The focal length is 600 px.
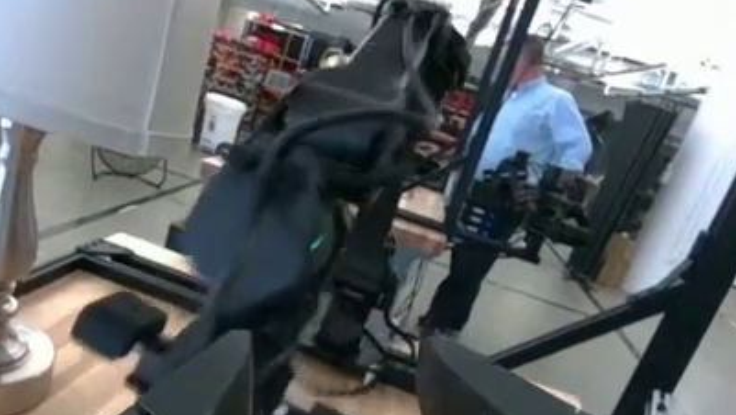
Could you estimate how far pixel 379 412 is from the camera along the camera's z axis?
2.272ft

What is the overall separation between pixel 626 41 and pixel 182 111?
605.6 centimetres

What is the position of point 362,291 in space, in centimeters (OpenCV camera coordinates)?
(-0.9, 10.5, 74.1)

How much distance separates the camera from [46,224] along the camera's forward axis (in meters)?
3.184

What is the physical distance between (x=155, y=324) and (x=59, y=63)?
0.554 feet

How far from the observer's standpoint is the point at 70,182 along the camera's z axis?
4.040m

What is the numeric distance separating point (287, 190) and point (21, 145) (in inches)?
10.80

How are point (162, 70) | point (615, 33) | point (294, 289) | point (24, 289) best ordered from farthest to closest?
point (615, 33) > point (24, 289) > point (162, 70) > point (294, 289)

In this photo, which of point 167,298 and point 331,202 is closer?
point 331,202

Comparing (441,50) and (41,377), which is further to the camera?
(41,377)

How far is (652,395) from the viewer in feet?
2.486

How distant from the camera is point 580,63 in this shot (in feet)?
19.362

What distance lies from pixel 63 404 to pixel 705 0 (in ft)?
20.610

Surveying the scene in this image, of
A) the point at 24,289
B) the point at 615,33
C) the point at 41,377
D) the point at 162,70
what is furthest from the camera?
the point at 615,33

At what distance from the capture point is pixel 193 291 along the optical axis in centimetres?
81.5

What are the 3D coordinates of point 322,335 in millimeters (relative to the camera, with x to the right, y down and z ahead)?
(-61, 165, 757)

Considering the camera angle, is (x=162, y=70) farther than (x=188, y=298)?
No

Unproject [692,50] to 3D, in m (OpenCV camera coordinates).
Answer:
(2.821, -1.359, 5.734)

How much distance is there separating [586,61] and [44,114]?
19.976ft

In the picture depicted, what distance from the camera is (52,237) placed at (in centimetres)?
301.6

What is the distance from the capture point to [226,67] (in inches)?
209.61

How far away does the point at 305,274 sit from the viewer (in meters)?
0.294

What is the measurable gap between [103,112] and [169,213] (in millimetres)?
3979
